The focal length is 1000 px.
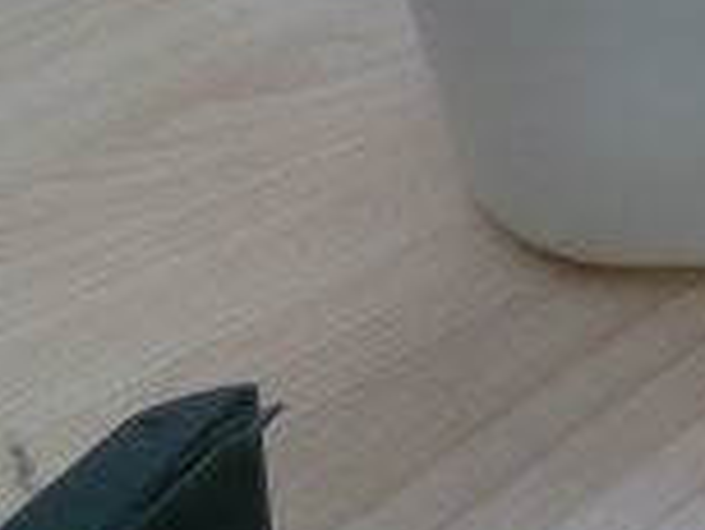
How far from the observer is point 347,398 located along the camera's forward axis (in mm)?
168

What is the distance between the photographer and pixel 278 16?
0.792 ft

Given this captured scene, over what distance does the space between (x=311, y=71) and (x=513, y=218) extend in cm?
7.3

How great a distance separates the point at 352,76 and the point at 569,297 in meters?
0.078

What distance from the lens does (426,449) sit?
158 mm

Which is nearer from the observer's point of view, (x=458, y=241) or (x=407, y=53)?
(x=458, y=241)

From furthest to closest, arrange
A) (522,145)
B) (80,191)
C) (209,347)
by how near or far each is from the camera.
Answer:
1. (80,191)
2. (209,347)
3. (522,145)

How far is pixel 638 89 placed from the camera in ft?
0.460

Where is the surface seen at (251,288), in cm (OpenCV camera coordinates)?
(-1.7, 0.5, 18.9)

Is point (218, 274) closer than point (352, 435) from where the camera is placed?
No

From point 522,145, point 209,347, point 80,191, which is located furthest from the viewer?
point 80,191

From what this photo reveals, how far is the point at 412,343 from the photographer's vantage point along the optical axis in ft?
0.566

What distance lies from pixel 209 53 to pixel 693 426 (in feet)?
0.460

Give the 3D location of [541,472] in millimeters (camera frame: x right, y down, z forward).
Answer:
(29, 32, 150)

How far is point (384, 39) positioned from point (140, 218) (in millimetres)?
66

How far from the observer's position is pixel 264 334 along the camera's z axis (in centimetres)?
18.2

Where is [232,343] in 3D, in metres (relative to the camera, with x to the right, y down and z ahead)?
(-0.020, 0.014, 0.182)

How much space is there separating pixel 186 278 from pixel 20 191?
4.7cm

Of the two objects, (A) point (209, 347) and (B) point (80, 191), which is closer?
(A) point (209, 347)

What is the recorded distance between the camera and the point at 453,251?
184 mm

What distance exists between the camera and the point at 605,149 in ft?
0.493

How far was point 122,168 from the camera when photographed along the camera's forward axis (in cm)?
21.8

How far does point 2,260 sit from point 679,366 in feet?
0.424
